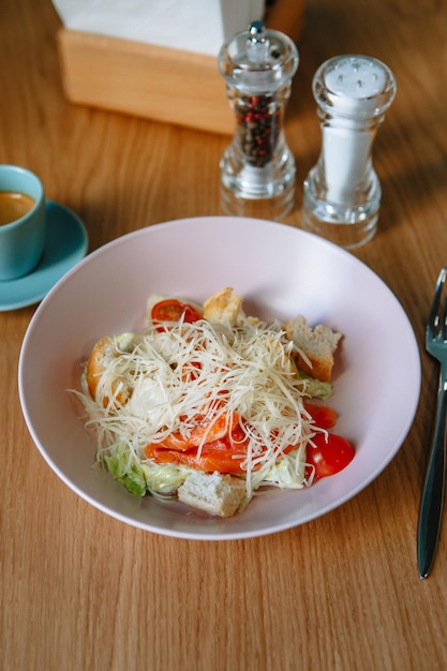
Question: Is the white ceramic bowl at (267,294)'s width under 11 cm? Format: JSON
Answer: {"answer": false}

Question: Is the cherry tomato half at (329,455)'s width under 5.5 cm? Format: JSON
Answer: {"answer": true}

